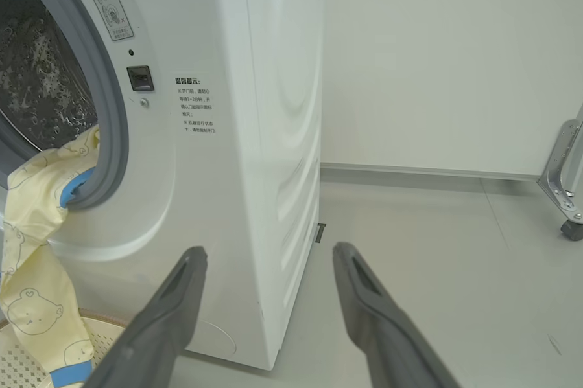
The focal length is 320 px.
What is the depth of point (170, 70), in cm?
25.5
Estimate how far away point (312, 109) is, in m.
0.555
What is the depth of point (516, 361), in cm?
50.9
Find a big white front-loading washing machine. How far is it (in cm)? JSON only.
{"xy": [10, 62], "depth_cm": 50.5}
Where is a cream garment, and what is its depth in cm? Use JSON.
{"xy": [36, 295], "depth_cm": 44.6}
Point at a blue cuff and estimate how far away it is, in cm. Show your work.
Position in the image: (77, 182)
Endpoints: (59, 203), (86, 170)
Size in the image = √((86 − 59)² + (203 − 170)²) = 43 px
Real size ≈ 5.2 cm
Distance = focal length × real size / size in the image = 320 × 5.2 / 43 = 38.7 cm
